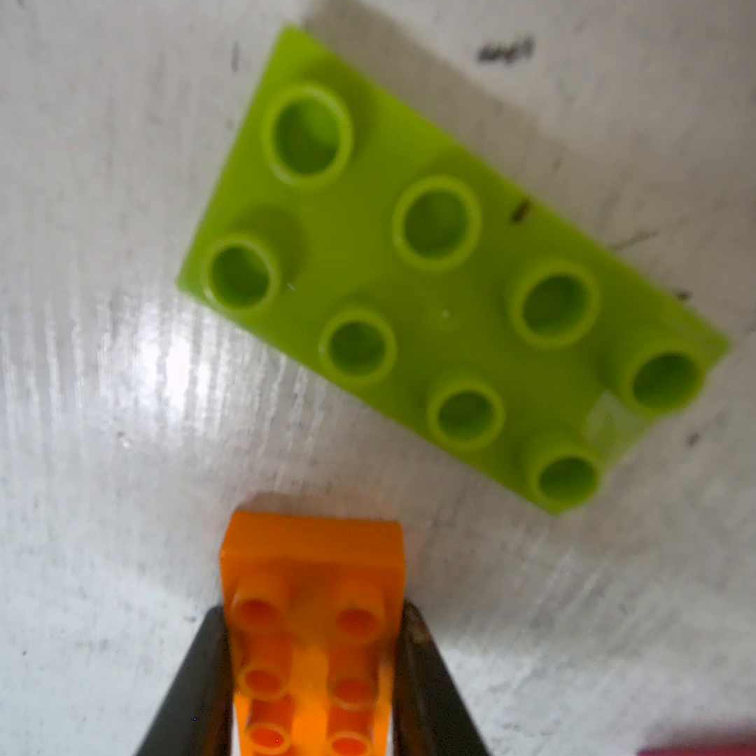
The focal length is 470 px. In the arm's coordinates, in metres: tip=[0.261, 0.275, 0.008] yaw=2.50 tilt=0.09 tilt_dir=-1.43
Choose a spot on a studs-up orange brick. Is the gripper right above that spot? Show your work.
Studs-up orange brick: pixel (313, 574)
Where the gripper would land: (315, 640)
Offset right in the image ≈ -0.001 m
Offset up in the image ≈ 0.023 m
Image right, in the arm's axes = (cos(yaw), sin(yaw)) = (cos(2.50), sin(2.50)) = (-0.801, 0.598)
Image up, in the arm's axes = (-sin(yaw), cos(yaw)) = (-0.598, -0.801)
Move = offset right × image right + offset up × image up = -0.001 × (-0.801, 0.598) + 0.023 × (-0.598, -0.801) = (-0.013, -0.019) m
Target = tip + move = (0.261, 0.275) + (-0.013, -0.019) = (0.248, 0.256) m
Distance to move = √((-0.013)² + (-0.019)²) = 0.023 m
Lined up (within 0.02 m)? 0.023 ≥ 0.02, so no
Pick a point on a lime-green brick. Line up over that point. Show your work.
Lime-green brick: pixel (369, 250)
Where the gripper would land: (315, 640)
Offset right in the image ≈ 0.007 m
Offset up in the image ≈ 0.075 m
Image right, in the arm's axes = (cos(yaw), sin(yaw)) = (cos(2.50), sin(2.50)) = (-0.801, 0.598)
Image up, in the arm's axes = (-sin(yaw), cos(yaw)) = (-0.598, -0.801)
Move = offset right × image right + offset up × image up = 0.007 × (-0.801, 0.598) + 0.075 × (-0.598, -0.801) = (-0.050, -0.056) m
Target = tip + move = (0.261, 0.275) + (-0.050, -0.056) = (0.211, 0.219) m
Distance to move = √((-0.050)² + (-0.056)²) = 0.075 m
Lined up before the move (within 0.02 m)? 0.075 ≥ 0.02, so no
